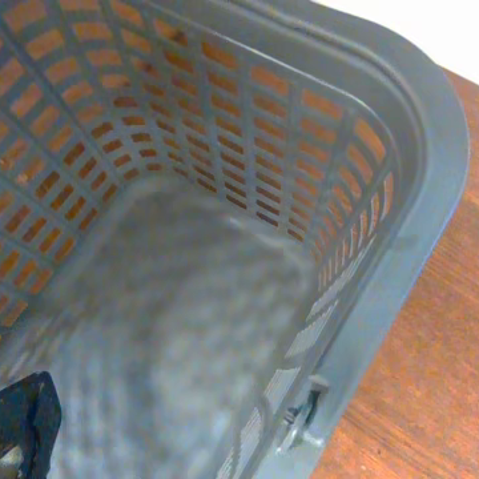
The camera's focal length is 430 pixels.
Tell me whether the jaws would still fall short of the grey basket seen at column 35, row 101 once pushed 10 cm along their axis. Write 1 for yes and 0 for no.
1

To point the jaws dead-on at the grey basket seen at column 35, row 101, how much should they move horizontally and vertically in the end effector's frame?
18.1 cm left, 2.4 cm up

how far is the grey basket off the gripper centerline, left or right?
18.1 cm left

